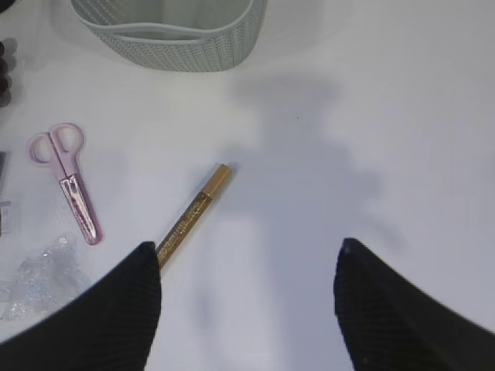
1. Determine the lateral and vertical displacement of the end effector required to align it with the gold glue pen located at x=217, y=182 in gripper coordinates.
0.022 metres to the left, 0.077 metres down
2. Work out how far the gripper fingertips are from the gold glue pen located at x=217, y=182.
0.222 metres
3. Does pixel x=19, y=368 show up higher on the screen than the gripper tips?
no
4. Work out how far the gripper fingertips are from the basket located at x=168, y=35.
0.226 metres
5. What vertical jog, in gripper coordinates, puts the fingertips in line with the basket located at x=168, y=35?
0.047 metres up
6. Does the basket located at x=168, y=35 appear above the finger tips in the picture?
yes
